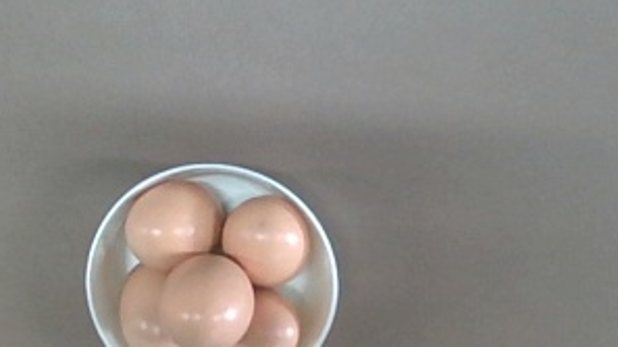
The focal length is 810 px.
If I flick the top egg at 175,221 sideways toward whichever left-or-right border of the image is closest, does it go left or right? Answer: left
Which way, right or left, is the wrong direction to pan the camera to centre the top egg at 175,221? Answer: right
